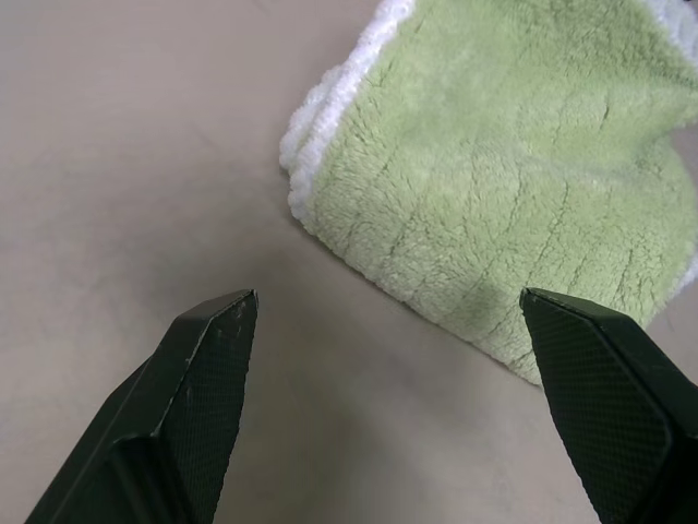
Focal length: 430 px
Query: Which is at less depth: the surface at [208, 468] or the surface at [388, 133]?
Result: From the camera's viewpoint, the closer of the surface at [208, 468] and the surface at [388, 133] is the surface at [208, 468].
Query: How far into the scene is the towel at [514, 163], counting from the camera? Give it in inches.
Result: The picture puts the towel at [514, 163] at a depth of 5 inches.
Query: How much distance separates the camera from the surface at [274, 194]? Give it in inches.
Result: Along the camera's viewing axis, the surface at [274, 194] is 6 inches out.
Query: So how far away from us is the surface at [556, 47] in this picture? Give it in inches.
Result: In this image, the depth of the surface at [556, 47] is roughly 5 inches.
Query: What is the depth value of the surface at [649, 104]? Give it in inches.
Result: In camera coordinates, the surface at [649, 104] has a depth of 5 inches.
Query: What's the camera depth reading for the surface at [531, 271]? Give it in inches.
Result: The distance between the lens and the surface at [531, 271] is 5 inches.
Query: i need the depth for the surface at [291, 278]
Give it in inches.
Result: Along the camera's viewing axis, the surface at [291, 278] is 5 inches out.
